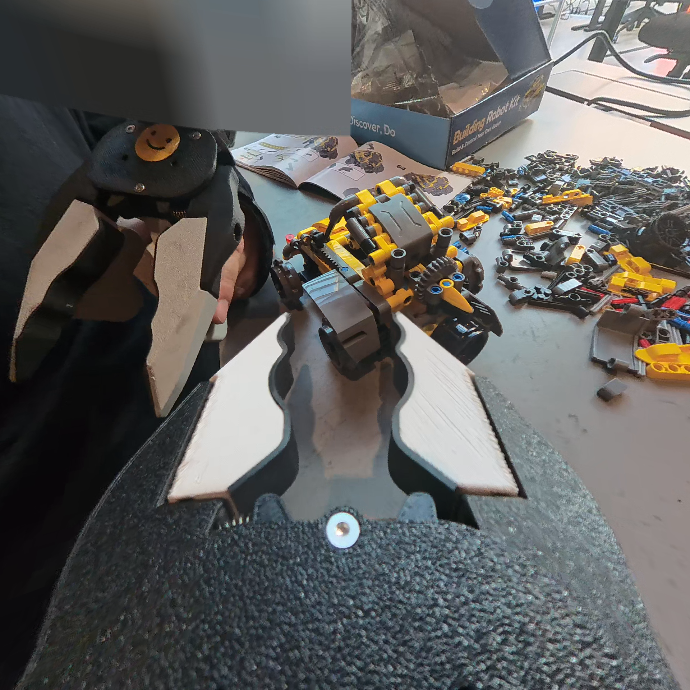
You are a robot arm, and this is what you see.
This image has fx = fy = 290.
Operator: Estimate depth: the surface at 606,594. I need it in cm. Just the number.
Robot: 4.7
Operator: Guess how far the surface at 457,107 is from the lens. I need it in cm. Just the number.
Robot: 34.4
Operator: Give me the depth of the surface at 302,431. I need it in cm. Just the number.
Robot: 18.4
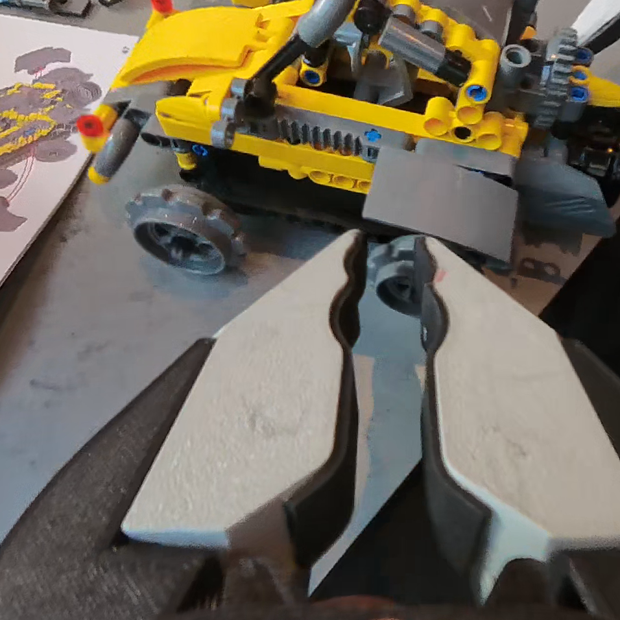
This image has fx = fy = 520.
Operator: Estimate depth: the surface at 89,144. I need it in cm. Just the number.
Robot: 18.9
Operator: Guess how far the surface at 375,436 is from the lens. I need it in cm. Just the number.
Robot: 17.1
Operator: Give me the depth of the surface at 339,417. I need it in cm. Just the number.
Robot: 8.1
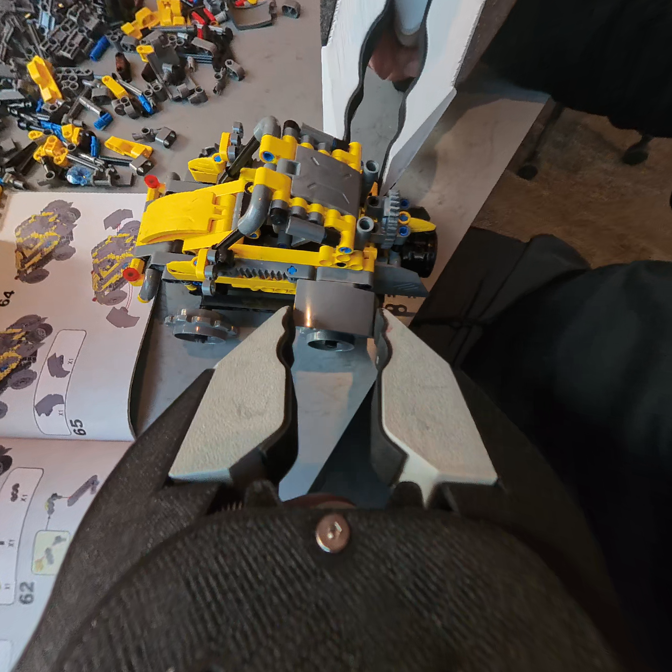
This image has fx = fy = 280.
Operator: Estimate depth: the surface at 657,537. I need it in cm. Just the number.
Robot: 13.1
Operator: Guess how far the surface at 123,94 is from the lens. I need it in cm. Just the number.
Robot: 23.3
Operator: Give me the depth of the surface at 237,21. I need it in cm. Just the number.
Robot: 25.5
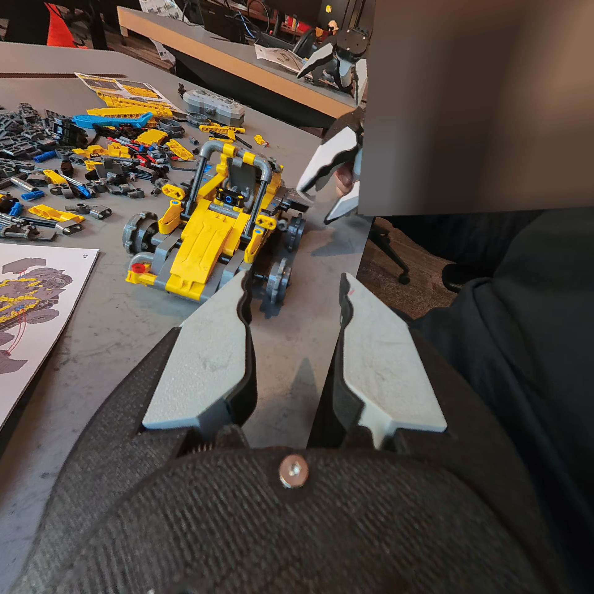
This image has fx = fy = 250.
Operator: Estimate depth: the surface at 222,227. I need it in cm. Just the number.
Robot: 18.5
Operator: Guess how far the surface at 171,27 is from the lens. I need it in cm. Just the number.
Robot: 61.8
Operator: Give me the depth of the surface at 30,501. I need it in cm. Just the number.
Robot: 10.6
